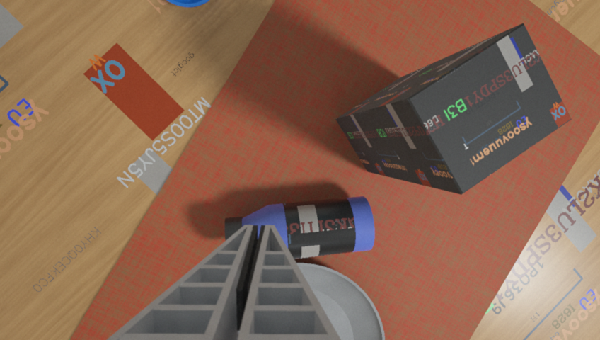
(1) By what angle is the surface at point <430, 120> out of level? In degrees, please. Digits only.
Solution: 0
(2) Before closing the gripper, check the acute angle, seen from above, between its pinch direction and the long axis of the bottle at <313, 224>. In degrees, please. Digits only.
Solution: 5
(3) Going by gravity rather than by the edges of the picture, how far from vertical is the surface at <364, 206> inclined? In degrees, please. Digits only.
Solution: 40
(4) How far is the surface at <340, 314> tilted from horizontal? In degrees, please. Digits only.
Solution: 0
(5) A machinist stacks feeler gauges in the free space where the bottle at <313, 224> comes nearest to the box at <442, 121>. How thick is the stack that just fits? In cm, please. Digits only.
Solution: 2.1
